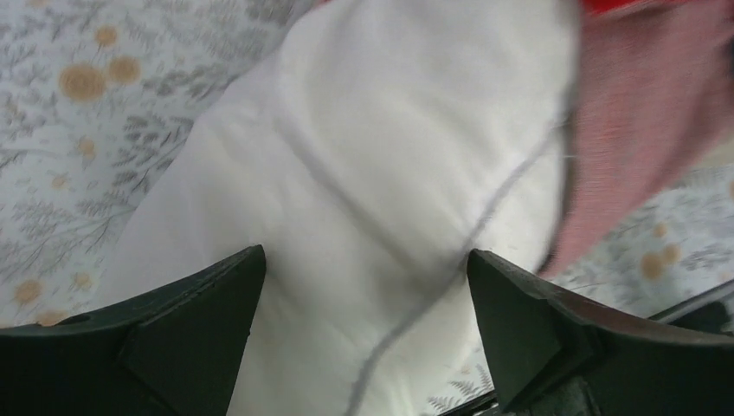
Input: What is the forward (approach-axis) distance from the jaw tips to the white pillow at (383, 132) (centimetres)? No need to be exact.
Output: 4 cm more.
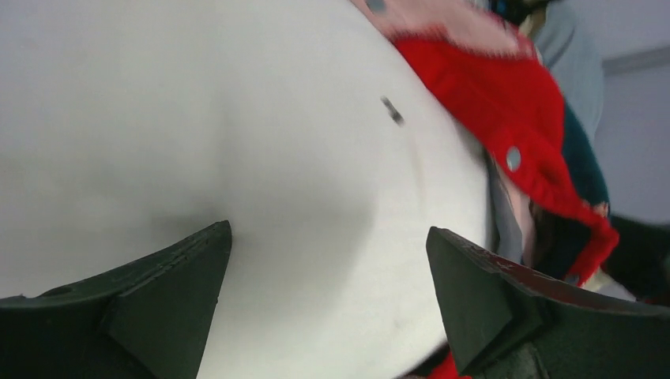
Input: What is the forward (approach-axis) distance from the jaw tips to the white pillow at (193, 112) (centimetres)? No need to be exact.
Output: 3 cm more.
